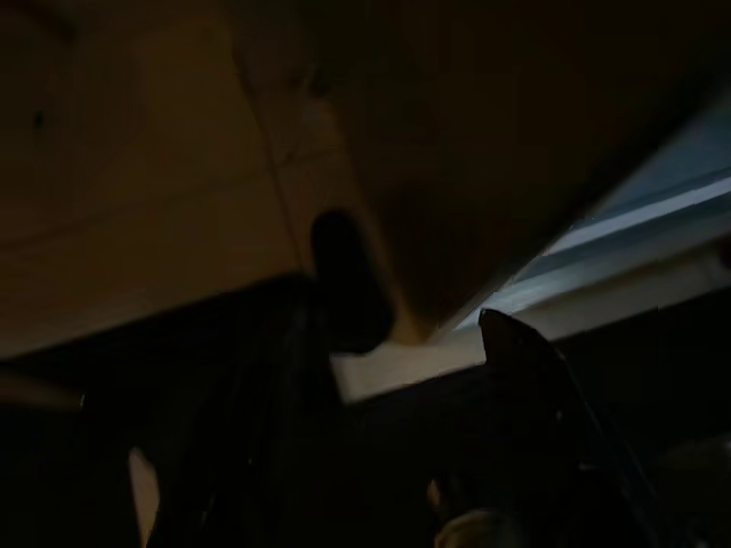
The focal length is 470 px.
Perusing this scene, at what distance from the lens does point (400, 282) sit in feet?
2.09

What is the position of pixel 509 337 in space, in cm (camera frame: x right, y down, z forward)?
(2.9, 1.3, 9.7)

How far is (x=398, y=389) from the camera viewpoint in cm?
61.5

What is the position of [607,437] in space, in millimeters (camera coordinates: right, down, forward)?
(36, 25, 71)

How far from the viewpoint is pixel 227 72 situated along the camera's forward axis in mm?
741

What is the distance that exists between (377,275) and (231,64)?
0.42m

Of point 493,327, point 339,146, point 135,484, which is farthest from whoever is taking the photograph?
point 339,146

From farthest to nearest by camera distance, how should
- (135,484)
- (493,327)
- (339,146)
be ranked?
(339,146) → (135,484) → (493,327)

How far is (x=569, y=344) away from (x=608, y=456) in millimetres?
618

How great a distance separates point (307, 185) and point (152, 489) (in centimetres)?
44.3

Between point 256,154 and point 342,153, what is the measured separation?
12.8 cm

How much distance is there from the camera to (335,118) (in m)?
0.69

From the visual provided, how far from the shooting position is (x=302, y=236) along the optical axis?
0.67 metres

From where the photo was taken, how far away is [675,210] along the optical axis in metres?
0.36

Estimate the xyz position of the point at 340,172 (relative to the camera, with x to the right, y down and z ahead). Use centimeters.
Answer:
(-4.3, -14.7, 68.9)

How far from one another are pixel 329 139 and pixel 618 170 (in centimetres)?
58.0

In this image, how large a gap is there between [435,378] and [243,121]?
47.3 cm

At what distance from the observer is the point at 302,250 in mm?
659

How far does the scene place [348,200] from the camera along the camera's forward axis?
678 mm

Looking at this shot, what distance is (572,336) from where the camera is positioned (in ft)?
2.09

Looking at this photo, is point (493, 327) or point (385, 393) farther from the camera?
point (385, 393)

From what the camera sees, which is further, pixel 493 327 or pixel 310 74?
pixel 310 74
